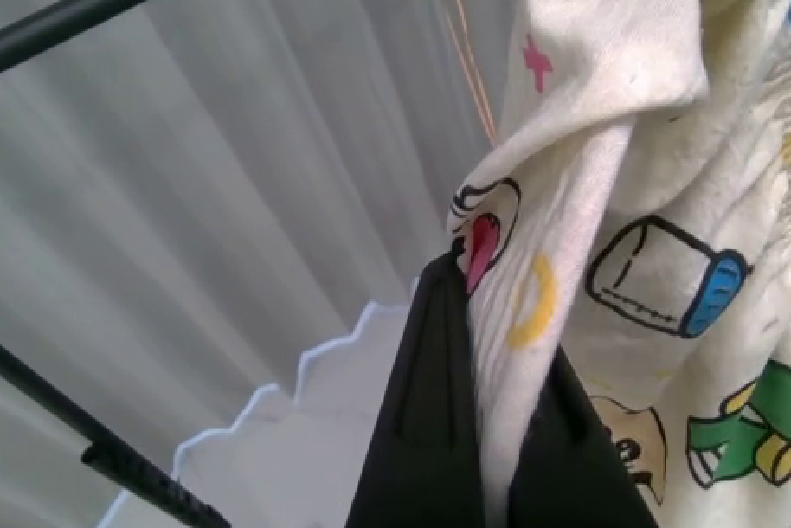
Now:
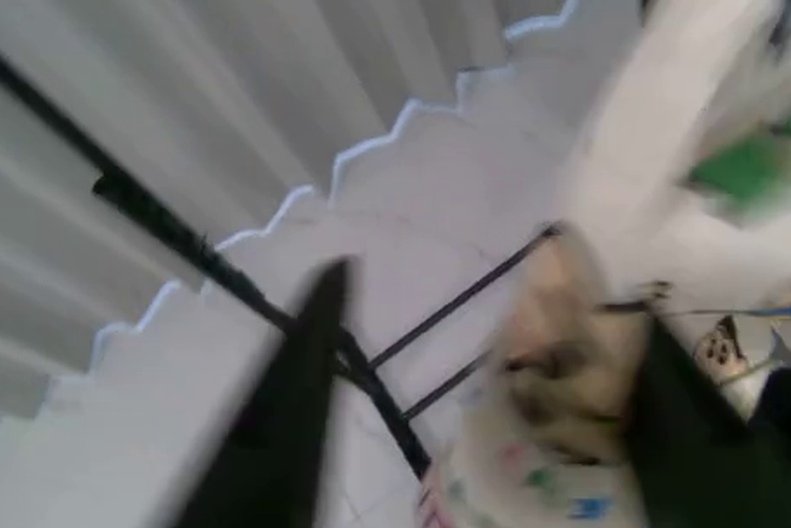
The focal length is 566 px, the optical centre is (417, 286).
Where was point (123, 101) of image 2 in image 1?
[105, 322]
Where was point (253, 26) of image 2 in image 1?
[229, 253]
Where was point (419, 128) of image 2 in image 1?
[379, 327]
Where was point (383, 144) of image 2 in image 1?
[346, 342]
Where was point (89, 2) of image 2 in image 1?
[84, 244]
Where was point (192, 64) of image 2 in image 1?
[172, 287]
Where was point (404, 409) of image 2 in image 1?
out of view
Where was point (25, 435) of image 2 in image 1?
out of view
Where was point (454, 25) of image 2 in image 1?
[407, 240]
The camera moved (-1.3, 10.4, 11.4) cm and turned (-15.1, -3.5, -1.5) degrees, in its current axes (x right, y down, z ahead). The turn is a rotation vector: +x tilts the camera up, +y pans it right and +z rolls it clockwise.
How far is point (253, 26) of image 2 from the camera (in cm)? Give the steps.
In image 1: (229, 253)
Lens distortion: small
Without the rotation = (229, 253) rotated by (15.1, 3.5, 1.5) degrees = (261, 95)
Shift in y = 95 - 26 = 69 px
Pixels from centre = 95 - 286 = -191 px
Depth = (focal length * move down - pixels from centre * move ahead) / shift = (566 * 10.4 - (-191) * 11.4) / 69 = (5886.4 - (-2177.4)) / 69 = 8063.8 / 69 = 116.9 cm
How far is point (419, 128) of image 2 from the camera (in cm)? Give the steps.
In image 1: (379, 327)
Lens distortion: small
Without the rotation = (379, 327) rotated by (15.1, 3.5, 1.5) degrees = (414, 176)
Shift in y = 176 - 128 = 48 px
Pixels from centre = 176 - 286 = -110 px
Depth = (focal length * move down - pixels from centre * move ahead) / shift = (566 * 10.4 - (-110) * 11.4) / 48 = (5886.4 - (-1254)) / 48 = 7140.4 / 48 = 148.8 cm
